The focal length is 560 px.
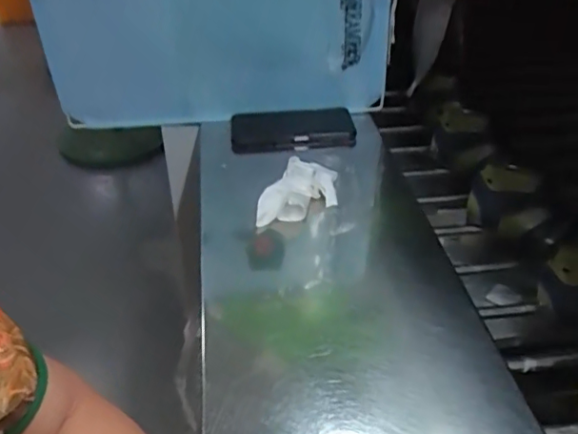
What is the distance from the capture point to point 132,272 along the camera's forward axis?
1.97 m

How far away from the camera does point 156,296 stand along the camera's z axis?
74.76 inches

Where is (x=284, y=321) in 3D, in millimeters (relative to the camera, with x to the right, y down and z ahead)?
(-9, 193, 1041)

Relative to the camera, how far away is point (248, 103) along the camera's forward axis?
822 mm

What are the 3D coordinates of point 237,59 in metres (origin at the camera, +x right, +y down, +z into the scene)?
(-0.072, -0.221, 0.795)

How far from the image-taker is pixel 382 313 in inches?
40.99

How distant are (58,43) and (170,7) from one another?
158 millimetres

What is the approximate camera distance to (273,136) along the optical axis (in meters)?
0.79

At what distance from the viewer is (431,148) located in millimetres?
847

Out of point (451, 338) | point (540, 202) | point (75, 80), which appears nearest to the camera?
point (451, 338)

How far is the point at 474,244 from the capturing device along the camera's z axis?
0.76 meters

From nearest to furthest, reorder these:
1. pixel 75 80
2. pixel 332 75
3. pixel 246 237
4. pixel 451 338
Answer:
1. pixel 451 338
2. pixel 75 80
3. pixel 332 75
4. pixel 246 237

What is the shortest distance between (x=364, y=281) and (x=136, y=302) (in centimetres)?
114.7

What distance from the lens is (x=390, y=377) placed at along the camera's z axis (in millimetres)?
457

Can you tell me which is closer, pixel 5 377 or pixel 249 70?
pixel 5 377

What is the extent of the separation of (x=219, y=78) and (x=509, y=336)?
50.9 cm

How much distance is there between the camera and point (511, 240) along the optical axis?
68.1cm

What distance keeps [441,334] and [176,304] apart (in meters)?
1.42

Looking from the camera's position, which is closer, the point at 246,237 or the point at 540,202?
the point at 540,202

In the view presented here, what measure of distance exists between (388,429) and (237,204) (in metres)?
0.40

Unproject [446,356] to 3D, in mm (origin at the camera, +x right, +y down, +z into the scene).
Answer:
(131, 116, 471)

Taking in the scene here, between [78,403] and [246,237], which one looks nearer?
[78,403]

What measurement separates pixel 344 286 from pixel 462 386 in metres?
0.65
